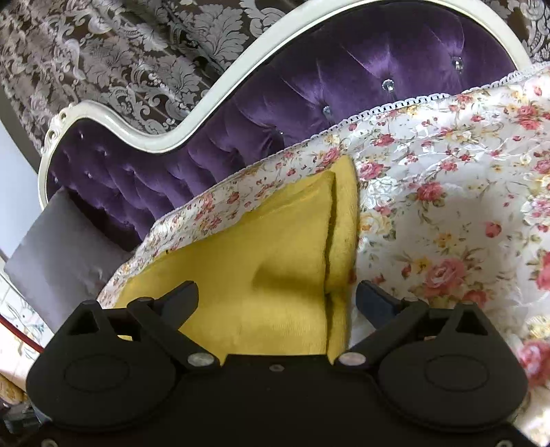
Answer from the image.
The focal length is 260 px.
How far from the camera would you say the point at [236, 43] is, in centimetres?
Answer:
34.7cm.
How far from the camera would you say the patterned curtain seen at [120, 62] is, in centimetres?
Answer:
44.0cm.
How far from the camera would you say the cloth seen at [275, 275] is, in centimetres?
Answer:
19.0cm.
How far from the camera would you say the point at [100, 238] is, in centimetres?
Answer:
62.0cm.
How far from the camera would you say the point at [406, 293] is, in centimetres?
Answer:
13.1cm.
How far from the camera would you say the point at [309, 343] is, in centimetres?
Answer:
13.6cm.
